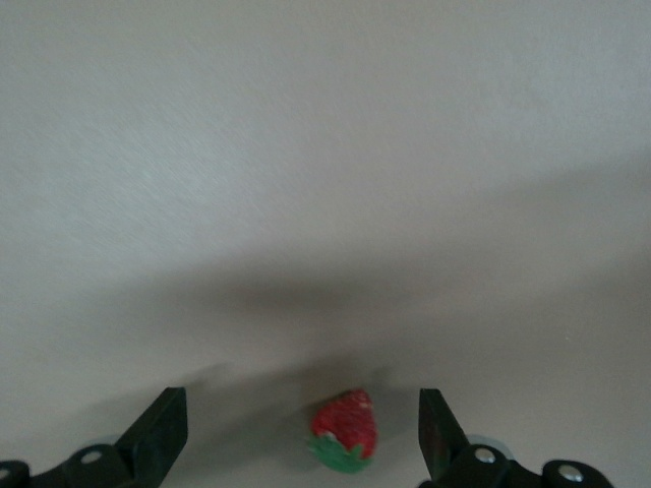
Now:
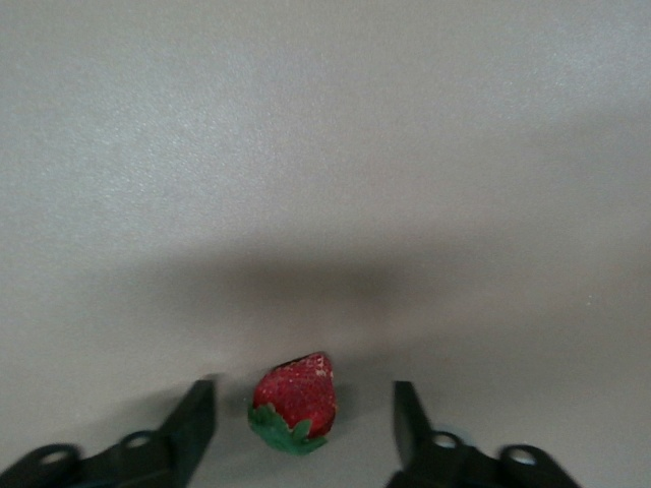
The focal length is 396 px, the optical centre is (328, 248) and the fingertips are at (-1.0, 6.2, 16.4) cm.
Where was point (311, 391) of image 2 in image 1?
[359, 421]
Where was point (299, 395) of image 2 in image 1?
[351, 425]
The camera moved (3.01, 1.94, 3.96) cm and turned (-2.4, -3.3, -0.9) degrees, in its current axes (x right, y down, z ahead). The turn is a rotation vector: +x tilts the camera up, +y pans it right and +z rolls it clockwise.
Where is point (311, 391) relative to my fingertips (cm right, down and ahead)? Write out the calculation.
Match in image 1: (359, 421)
Lens distortion: small
Corrected for the turn = (359, 421) rotated by (2.4, 3.3, 0.9) degrees = (379, 403)
Disparity in x = 379 − 311 = 68 px
Pixels from centre = 379 − 328 = 51 px
Depth = (focal length × move right − pixels from centre × move ahead) ÷ disparity = (396 × 3.01 − 51 × 3.96) ÷ 68 = (1191.96 − 201.96) ÷ 68 = 990 ÷ 68 = 14.6 cm
Right of the camera = (x − centre x) × depth ÷ focal length = (311 − 328) × 14.6 ÷ 396 = -0.6 cm
Down from the camera = (y − centre y) × depth ÷ focal length = (391 − 248) × 14.6 ÷ 396 = 5.3 cm
From the fingertips = (right, down, depth) − fingertips = (-0.6, 5.3, 14.6) − (-1.0, 6.2, 16.4) = (0.4, -0.9, -1.8) cm
If I closed now, would that point be between the fingertips? maybe
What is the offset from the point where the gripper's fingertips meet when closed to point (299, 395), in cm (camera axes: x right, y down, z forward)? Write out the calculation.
Match in image 1: (351, 425)
Lens distortion: small
Corrected for the turn = (351, 425) rotated by (2.4, 3.3, 0.9) degrees = (371, 407)
Disparity in x = 371 − 299 = 72 px
Pixels from centre = 371 − 328 = 43 px
Depth = (focal length × move right − pixels from centre × move ahead) ÷ disparity = (396 × 3.01 − 43 × 3.96) ÷ 72 = (1191.96 − 170.28) ÷ 72 = 1021.68 ÷ 72 = 14.2 cm
Right of the camera = (x − centre x) × depth ÷ focal length = (299 − 328) × 14.2 ÷ 396 = -1.0 cm
Down from the camera = (y − centre y) × depth ÷ focal length = (395 − 248) × 14.2 ÷ 396 = 5.3 cm
From the fingertips = (right, down, depth) − fingertips = (-1.0, 5.3, 14.2) − (-1.0, 6.2, 16.4) = (0.0, -0.9, -2.2) cm
If I closed now, would that point be between the fingertips? maybe
